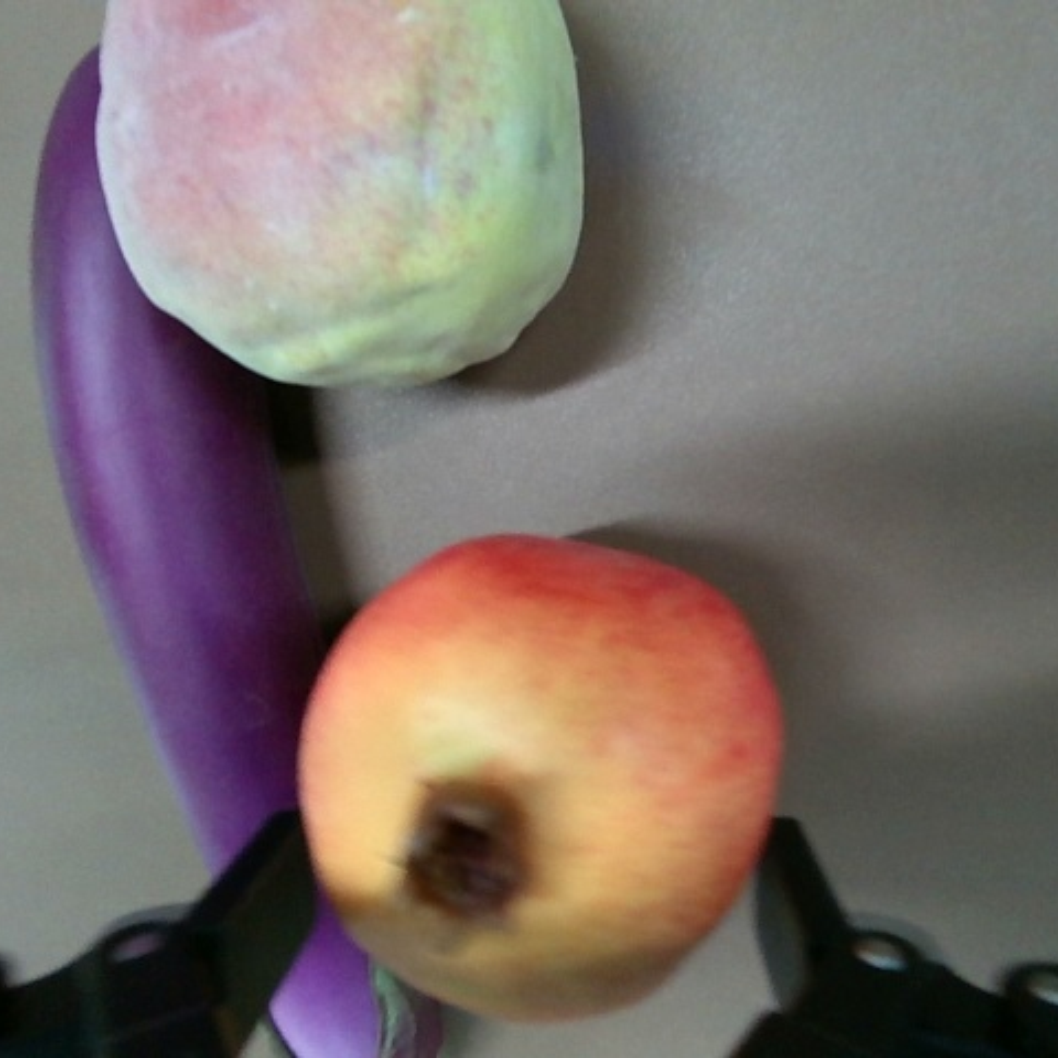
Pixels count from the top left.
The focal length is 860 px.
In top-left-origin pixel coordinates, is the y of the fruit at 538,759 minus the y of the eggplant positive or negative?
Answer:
Positive.
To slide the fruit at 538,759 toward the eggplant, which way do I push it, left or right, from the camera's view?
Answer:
Left.
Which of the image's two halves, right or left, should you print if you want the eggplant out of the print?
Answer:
Right.
